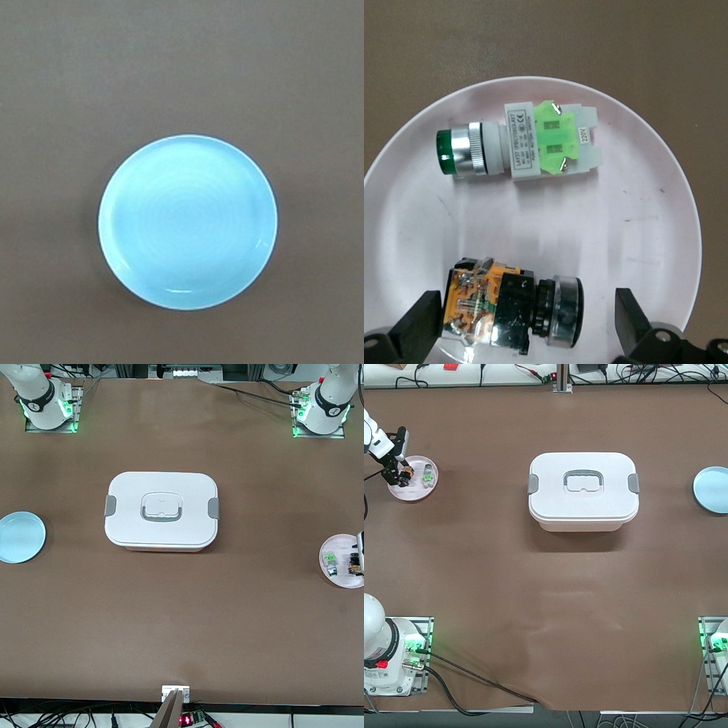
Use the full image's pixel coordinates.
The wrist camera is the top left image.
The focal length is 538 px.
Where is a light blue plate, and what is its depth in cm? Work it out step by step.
Location: (186, 219)
Edge pixels: (99, 222), (277, 222)
Apparent span = 277 - 99 = 178 px
Actual span ≈ 18.4 cm
Distance = focal length × actual span / apparent span = 538 × 18.4 / 178 = 55.6 cm
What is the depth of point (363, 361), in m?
0.603
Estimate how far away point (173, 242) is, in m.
0.569
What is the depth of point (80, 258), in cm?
57.4
